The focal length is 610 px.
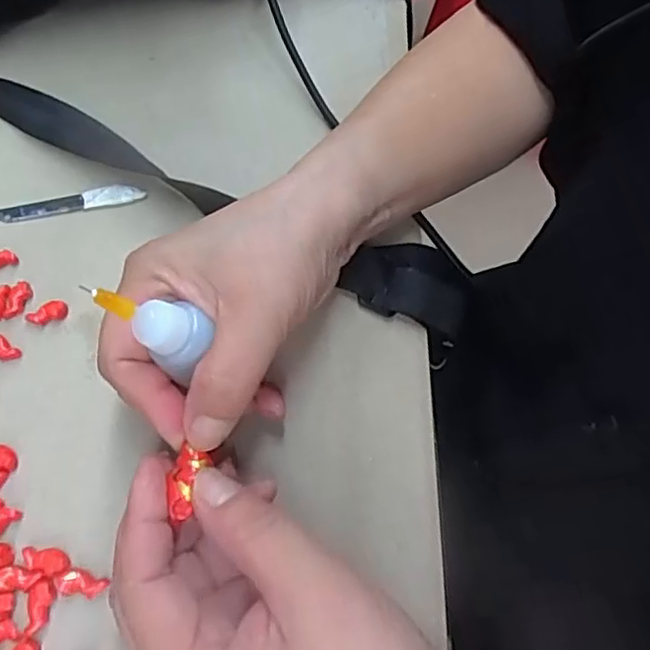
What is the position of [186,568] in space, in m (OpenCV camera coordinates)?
(-0.049, 0.082, 0.221)

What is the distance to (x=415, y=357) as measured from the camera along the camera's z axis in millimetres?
296

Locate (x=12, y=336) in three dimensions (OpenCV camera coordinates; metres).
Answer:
(-0.144, 0.005, 0.271)

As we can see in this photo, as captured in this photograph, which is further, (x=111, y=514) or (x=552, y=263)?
(x=552, y=263)

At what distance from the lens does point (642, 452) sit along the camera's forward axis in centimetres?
20.6

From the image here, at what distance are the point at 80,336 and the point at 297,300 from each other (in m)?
0.118

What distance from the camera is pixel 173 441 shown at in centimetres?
21.9

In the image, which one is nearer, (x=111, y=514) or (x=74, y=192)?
(x=111, y=514)

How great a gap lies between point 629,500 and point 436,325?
0.114 metres

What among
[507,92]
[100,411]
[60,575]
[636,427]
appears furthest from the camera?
[507,92]

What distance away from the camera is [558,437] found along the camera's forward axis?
235 millimetres

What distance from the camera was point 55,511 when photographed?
0.249 meters

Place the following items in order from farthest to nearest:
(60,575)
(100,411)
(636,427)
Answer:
(100,411) > (60,575) > (636,427)

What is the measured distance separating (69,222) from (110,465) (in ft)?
0.406

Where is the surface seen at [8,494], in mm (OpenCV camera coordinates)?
(-130, 68, 249)

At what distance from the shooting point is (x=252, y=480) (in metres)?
0.253

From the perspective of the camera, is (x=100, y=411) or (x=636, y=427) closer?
(x=636, y=427)

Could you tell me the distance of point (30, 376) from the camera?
26.8 cm

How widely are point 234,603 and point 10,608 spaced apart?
0.085 m

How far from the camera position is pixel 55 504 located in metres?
0.250

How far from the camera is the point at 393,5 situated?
382 mm
